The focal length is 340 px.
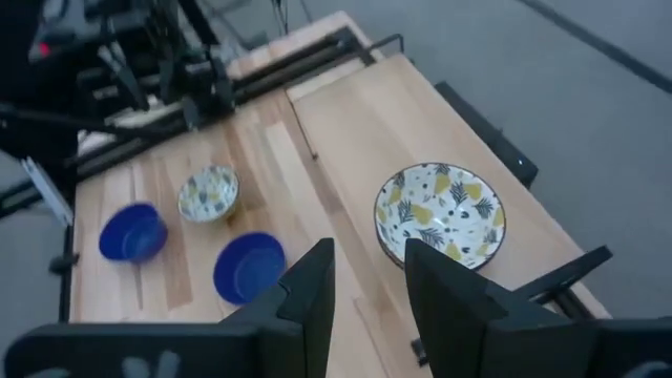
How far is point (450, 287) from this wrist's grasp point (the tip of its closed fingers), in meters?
0.039

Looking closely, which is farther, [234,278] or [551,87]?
[551,87]

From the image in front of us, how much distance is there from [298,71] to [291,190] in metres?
0.319

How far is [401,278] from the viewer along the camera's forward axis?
509 mm

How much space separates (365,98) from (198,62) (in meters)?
0.259

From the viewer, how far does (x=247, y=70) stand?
2.765ft

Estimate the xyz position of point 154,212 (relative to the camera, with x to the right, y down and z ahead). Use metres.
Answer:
(-0.341, 0.040, 0.635)

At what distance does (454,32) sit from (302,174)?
1.860m

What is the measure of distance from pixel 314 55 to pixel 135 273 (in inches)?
23.62

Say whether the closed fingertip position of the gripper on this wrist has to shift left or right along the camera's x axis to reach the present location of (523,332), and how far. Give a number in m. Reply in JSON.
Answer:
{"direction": "right", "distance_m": 0.017}

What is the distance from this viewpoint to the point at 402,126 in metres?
0.472

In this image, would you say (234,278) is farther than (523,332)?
Yes

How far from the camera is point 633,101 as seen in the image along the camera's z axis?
60.99 inches

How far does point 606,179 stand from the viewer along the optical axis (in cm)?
137.2

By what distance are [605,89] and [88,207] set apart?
2.093 m

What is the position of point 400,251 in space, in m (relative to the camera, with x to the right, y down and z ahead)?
(0.062, 0.059, 0.335)

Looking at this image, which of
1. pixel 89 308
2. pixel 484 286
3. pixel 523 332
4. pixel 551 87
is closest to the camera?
pixel 523 332

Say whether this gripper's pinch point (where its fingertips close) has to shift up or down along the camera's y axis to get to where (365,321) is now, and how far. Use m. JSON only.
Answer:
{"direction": "down", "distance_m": 0.168}

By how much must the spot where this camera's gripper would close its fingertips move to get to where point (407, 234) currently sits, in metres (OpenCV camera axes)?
(0.064, 0.027, 0.250)

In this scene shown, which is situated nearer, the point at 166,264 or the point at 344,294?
the point at 344,294

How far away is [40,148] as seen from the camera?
0.689m

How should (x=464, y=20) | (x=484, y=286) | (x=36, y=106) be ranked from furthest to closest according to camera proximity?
1. (x=464, y=20)
2. (x=36, y=106)
3. (x=484, y=286)

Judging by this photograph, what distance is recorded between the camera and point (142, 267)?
2.023 feet

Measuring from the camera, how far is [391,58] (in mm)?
552

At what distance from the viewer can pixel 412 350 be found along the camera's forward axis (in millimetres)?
456

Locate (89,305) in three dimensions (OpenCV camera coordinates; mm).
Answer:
(-437, 201, 598)

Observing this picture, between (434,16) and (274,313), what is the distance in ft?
8.148
